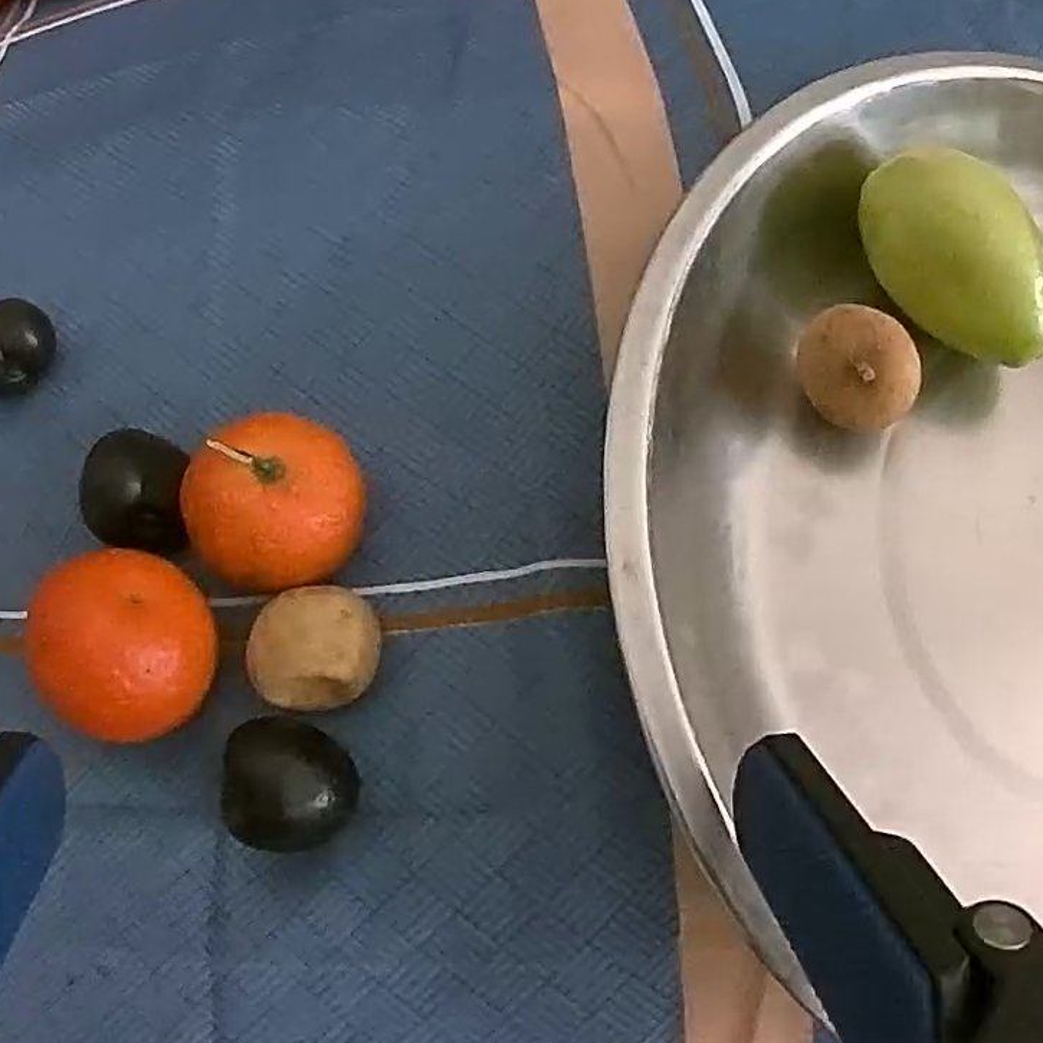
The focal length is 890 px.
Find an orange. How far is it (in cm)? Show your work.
Location: (121, 650)
Endpoints: (111, 742), (130, 551)
Span in pixels = √((130 - 111)² + (742 - 551)²) = 192 px
Real span ≈ 3.6 cm
Depth = focal length × real span / span in pixels = 890 × 3.6 / 192 = 16.7 cm
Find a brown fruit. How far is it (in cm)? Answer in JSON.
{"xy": [856, 358], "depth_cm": 15.0}
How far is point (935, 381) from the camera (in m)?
0.165
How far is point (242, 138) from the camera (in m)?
0.222
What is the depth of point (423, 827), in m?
0.157
